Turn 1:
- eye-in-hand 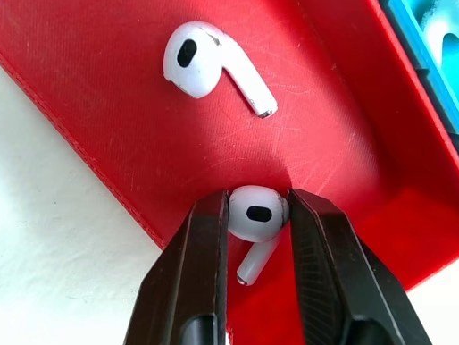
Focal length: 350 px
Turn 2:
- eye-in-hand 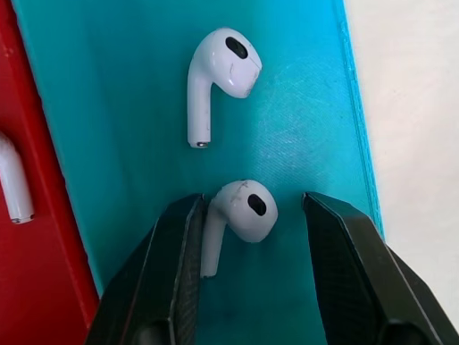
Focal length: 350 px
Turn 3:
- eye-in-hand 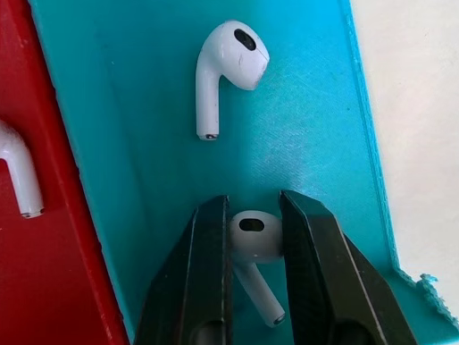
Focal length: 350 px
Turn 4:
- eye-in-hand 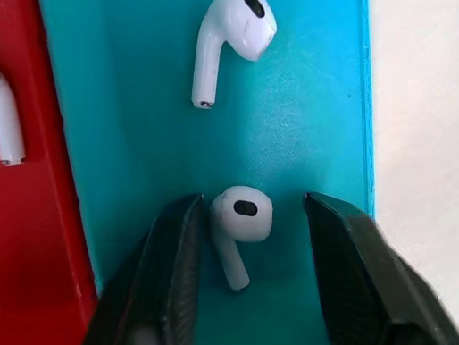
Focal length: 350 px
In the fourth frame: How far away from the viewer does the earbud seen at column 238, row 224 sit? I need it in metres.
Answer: 0.089
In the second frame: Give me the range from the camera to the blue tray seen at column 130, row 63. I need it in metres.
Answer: 0.089
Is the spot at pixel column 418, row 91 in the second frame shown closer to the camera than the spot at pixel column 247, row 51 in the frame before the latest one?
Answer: no
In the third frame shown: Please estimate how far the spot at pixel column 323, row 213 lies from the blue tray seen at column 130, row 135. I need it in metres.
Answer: 0.054
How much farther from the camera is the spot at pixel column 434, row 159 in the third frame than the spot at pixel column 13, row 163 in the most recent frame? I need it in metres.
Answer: 0.026
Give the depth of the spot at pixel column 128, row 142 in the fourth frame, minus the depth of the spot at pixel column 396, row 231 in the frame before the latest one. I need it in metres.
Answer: -0.022
